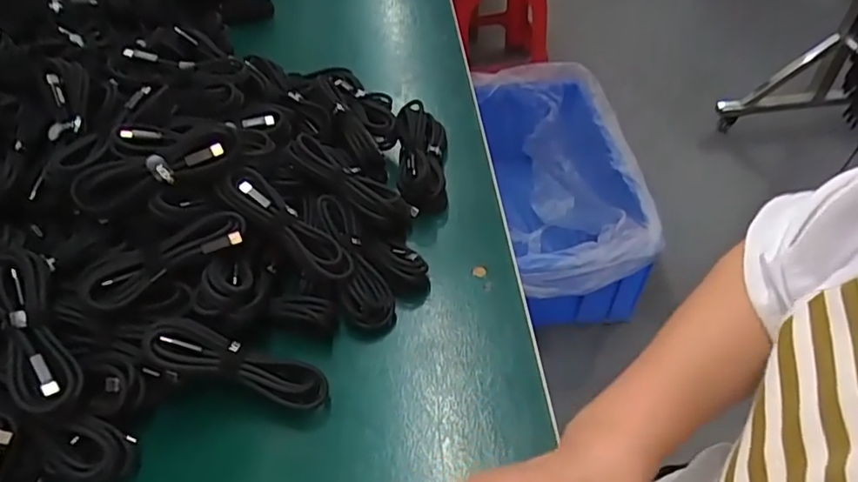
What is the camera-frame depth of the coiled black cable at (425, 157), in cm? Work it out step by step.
Edge pixels: (421, 101), (422, 213)
Real span parallel to the image plane ≈ 10.0 cm
Span in the image = √((422 − 421)² + (213 − 101)²) = 112 px
Focal length ≈ 580 px
Depth = focal length × real span / span in the image = 580 × 10.0 / 112 = 51.8 cm
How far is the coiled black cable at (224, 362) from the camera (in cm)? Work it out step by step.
Edge pixels: (145, 334), (328, 398)
Real span parallel to the image plane ≈ 12.3 cm
Span in the image = √((328 − 145)² + (398 − 334)²) = 194 px
Depth = focal length × real span / span in the image = 580 × 12.3 / 194 = 36.8 cm
